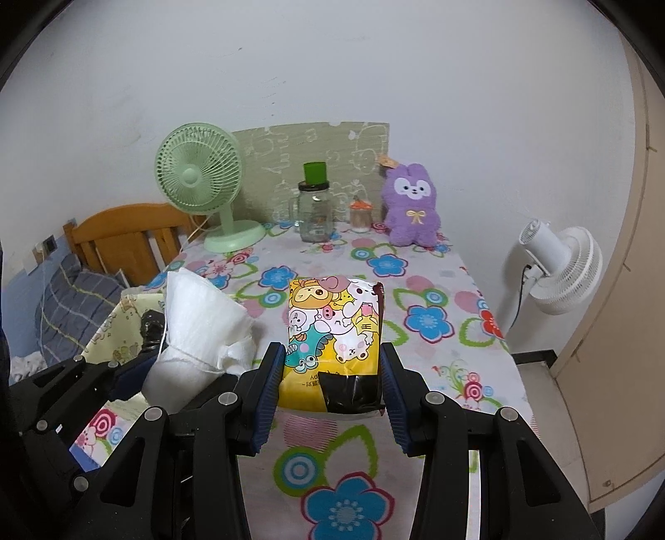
Query: Give the range difference of the spot at x=214, y=103 relative to the spot at x=459, y=384. [centimeters]
Result: Around 25 centimeters deeper.
Query: Please report the distance between the lens and the spot at x=439, y=79. [centimeters]
Result: Maybe 45 centimeters.
Query: Is it the case that the spot at x=168, y=212 lies farther from the camera than the spot at x=163, y=311? True or false?
Result: True.
Query: What's the camera's distance to the spot at x=220, y=96, in centimeters?
Result: 52 centimeters or so.
